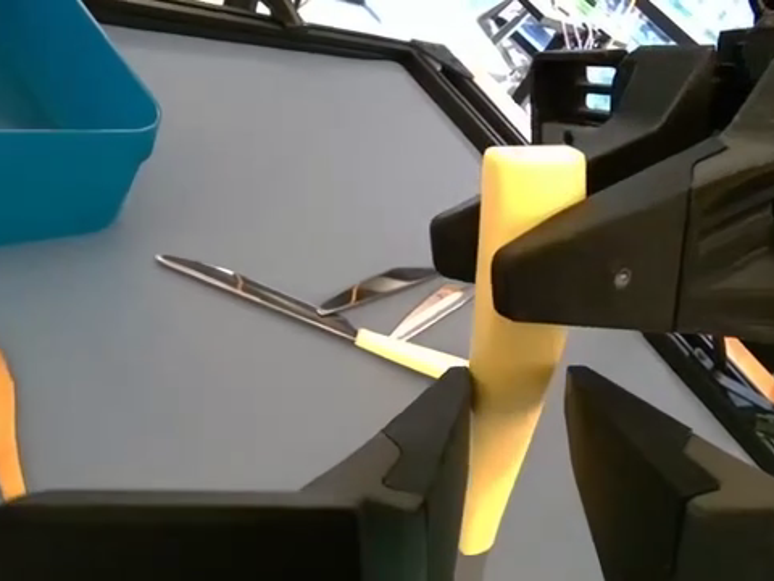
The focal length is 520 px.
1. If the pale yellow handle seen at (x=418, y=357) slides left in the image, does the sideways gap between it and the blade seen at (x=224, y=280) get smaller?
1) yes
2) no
1
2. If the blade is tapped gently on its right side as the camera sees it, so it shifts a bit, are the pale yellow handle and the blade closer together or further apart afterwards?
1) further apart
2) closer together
1
